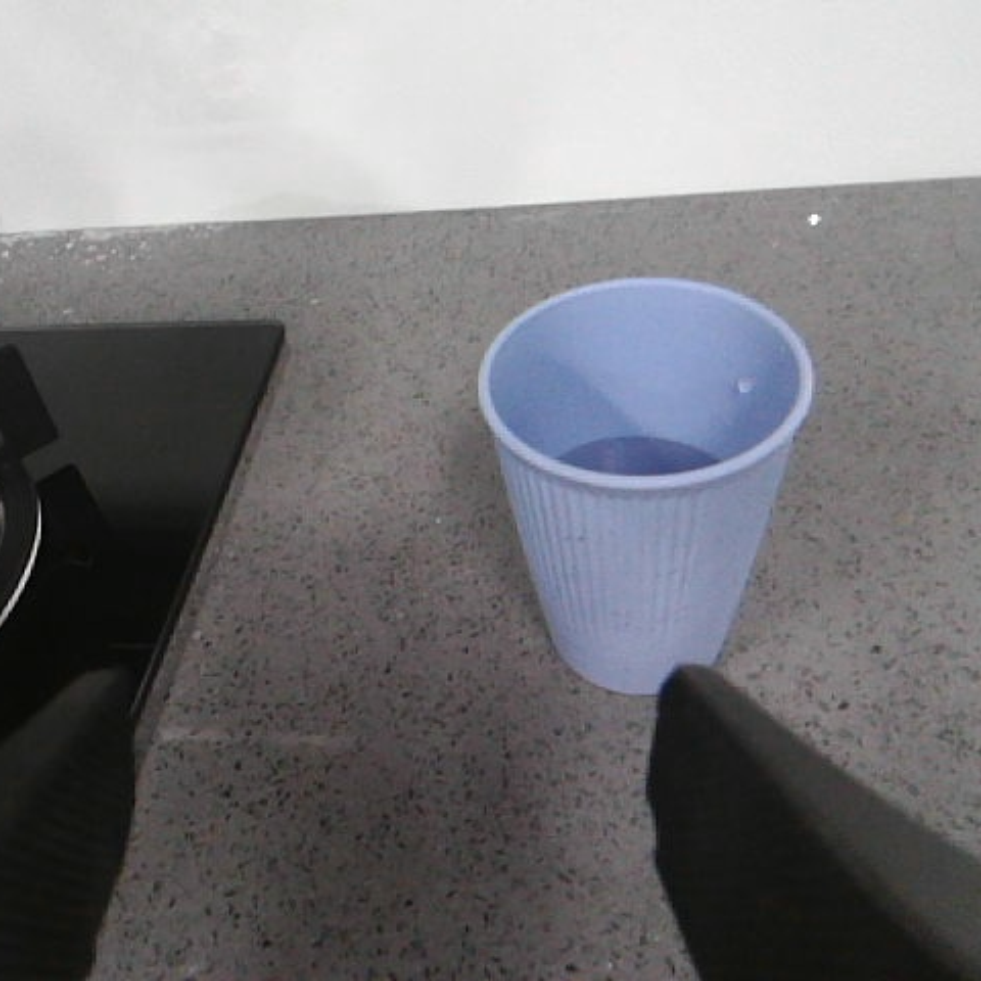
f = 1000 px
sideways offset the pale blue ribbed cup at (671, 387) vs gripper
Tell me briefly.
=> From here, 7.8 centimetres right.
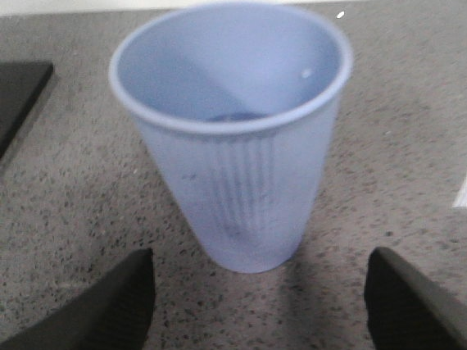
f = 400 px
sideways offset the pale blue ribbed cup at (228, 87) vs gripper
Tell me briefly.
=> From here, 1.8 centimetres left.
